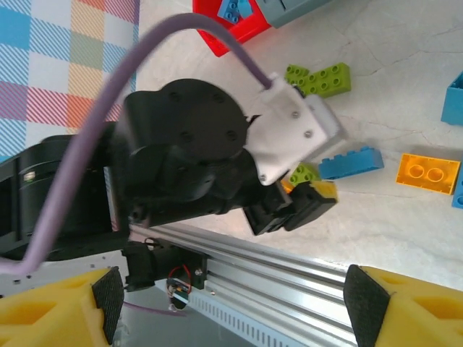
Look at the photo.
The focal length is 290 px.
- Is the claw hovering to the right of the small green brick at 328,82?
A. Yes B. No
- B. No
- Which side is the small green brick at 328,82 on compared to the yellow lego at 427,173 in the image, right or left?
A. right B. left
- B. left
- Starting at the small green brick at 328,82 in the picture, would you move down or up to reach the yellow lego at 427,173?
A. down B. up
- A. down
